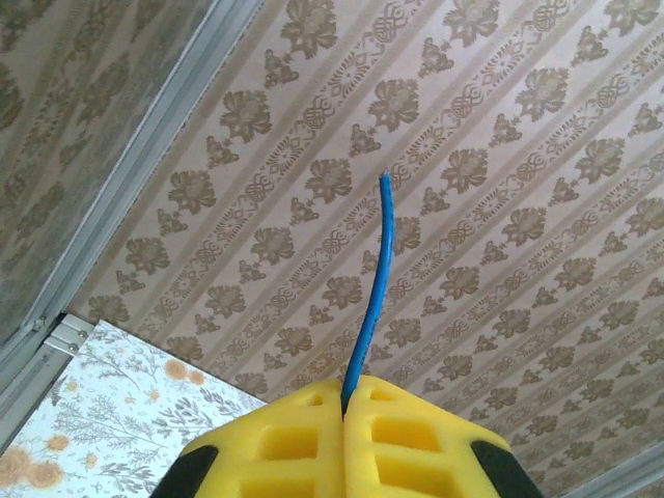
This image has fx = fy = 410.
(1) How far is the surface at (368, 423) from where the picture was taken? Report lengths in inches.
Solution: 2.8
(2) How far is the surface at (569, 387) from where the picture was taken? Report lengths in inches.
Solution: 31.9
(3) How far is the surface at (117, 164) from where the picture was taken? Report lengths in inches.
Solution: 20.1
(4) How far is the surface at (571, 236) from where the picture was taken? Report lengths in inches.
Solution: 25.1
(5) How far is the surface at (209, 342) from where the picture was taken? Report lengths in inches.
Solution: 28.1
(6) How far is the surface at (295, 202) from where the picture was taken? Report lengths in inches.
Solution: 23.3
